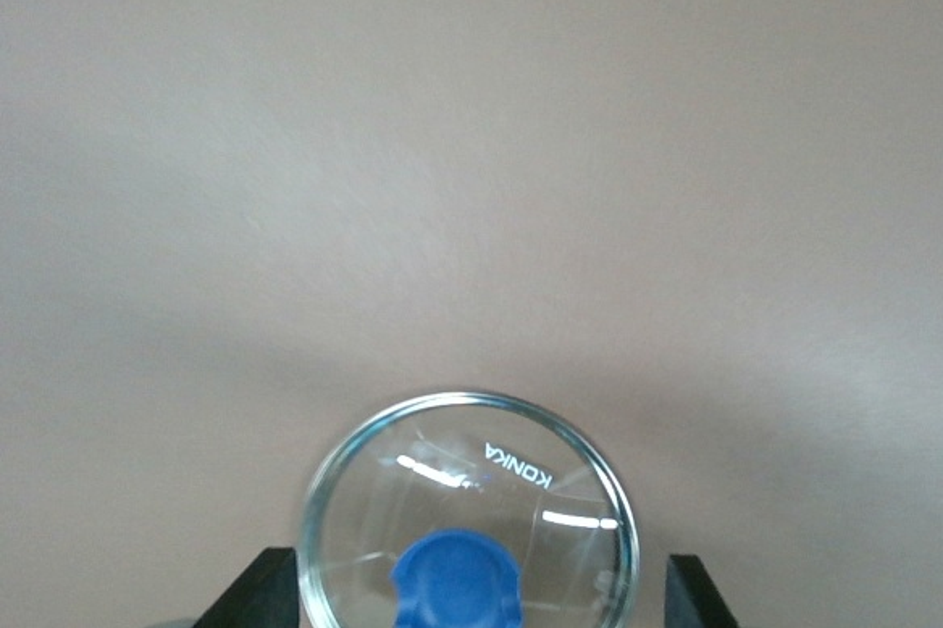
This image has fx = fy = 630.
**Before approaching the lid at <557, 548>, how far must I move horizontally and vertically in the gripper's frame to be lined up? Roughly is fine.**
Right 3 cm, down 5 cm

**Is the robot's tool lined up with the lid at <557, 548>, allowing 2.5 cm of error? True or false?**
False

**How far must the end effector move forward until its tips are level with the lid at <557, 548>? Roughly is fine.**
16 cm

